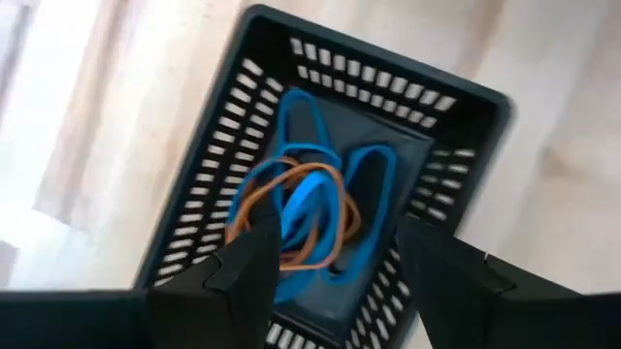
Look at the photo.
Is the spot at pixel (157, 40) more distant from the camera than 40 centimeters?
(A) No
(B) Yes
A

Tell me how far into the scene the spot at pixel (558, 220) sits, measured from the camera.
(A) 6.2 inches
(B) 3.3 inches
A

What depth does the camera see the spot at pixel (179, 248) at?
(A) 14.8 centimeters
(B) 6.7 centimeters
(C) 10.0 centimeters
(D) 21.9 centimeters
A

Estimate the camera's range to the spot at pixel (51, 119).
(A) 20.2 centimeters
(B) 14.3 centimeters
A

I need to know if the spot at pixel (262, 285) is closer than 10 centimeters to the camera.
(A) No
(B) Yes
B

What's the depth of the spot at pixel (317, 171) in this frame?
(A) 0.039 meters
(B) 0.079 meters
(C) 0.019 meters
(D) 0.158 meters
D

